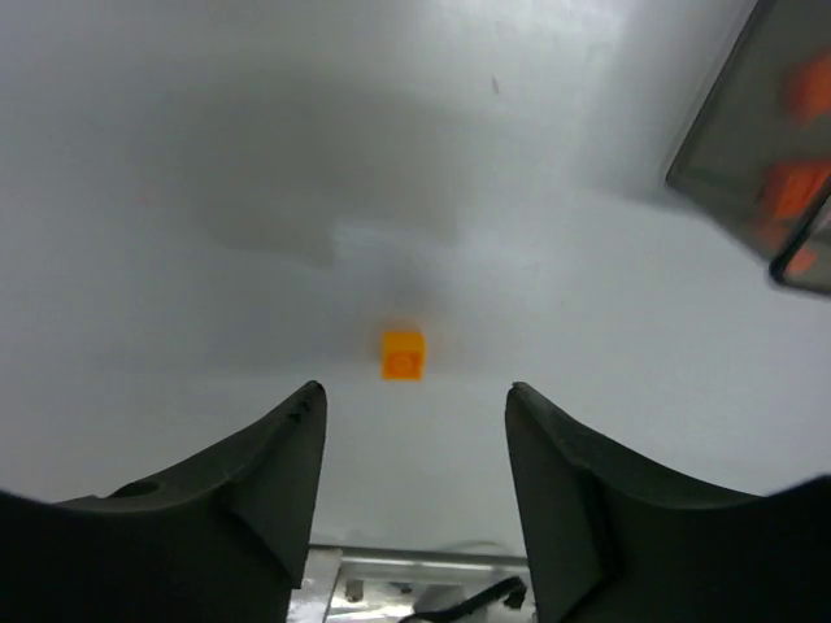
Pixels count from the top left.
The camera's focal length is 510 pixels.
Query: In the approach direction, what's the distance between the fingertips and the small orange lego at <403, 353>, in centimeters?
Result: about 3.7 centimeters
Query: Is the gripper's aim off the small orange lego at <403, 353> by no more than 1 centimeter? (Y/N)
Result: N
